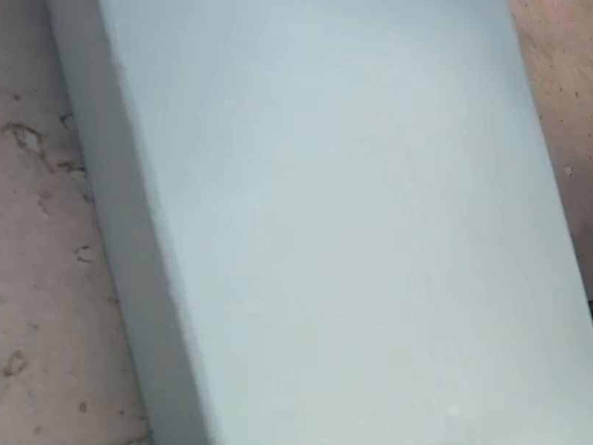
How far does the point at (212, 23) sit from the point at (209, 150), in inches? Roughly 0.9 inches.
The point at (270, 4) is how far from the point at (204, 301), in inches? My estimate is 2.1 inches.
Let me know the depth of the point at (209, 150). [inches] I'd estimate 3.4 inches.
